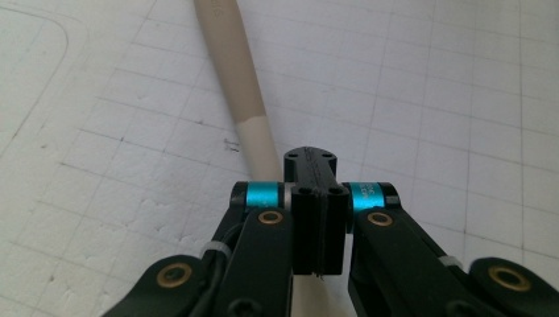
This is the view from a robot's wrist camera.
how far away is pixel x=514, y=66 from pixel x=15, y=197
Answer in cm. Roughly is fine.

26 cm

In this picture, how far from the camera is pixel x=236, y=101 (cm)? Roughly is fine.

14 cm

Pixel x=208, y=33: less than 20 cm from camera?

Yes

